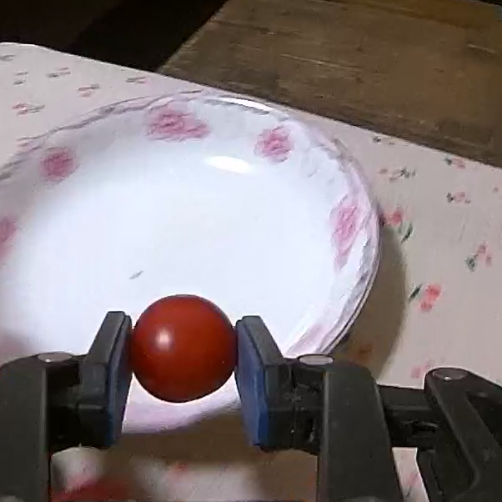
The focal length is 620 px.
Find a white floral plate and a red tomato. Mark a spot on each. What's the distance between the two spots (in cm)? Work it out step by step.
White floral plate: pixel (208, 194), depth ≈ 30.6 cm
Red tomato: pixel (181, 348), depth ≈ 13.1 cm
Difference in the image plane ≈ 3.4 cm
Depth difference = 30.6 − 13.1 = 17.5 cm
Distance = √(difference in the image plane² + depth difference²) = √(3.4² + 17.5²) = 17.8 cm
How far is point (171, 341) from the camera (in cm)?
13.2
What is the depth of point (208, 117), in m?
0.32
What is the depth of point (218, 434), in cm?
22.4
